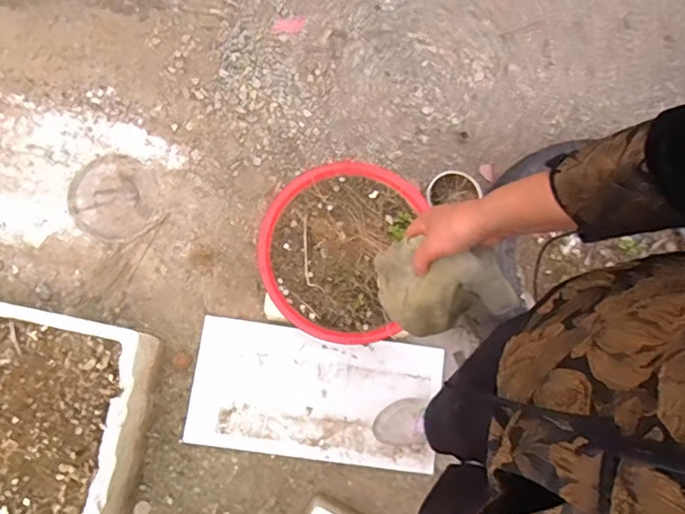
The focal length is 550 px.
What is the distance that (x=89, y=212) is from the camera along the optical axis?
1385 mm

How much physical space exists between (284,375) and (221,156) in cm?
59.3

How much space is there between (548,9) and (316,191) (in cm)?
107.3

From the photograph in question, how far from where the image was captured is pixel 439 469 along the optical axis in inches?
52.23

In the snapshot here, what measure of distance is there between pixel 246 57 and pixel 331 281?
731 millimetres

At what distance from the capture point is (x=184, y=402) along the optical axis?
131.1cm

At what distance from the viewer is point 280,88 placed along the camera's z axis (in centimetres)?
149.7

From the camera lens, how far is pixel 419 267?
612 millimetres

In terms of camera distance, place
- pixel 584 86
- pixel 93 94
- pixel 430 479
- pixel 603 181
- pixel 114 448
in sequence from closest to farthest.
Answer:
pixel 603 181
pixel 114 448
pixel 430 479
pixel 93 94
pixel 584 86

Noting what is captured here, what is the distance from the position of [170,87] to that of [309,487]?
1.091 meters

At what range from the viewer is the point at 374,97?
153.8 cm

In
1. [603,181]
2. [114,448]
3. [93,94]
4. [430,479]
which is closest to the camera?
[603,181]

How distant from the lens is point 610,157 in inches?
17.24

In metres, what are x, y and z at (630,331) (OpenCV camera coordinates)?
(0.154, 0.040, 0.291)

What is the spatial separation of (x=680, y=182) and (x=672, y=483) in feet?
0.897

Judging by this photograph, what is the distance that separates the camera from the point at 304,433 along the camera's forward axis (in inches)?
51.34

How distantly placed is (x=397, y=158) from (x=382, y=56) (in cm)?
30.5

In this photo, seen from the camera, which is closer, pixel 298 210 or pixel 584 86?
pixel 298 210

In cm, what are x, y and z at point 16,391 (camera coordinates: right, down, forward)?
(-66.3, 27.3, 110.9)

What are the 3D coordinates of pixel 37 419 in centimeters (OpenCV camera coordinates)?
(-61.3, 32.6, 109.6)

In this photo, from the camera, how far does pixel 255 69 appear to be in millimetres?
1503

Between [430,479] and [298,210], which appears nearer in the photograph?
[298,210]

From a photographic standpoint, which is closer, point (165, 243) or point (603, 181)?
point (603, 181)
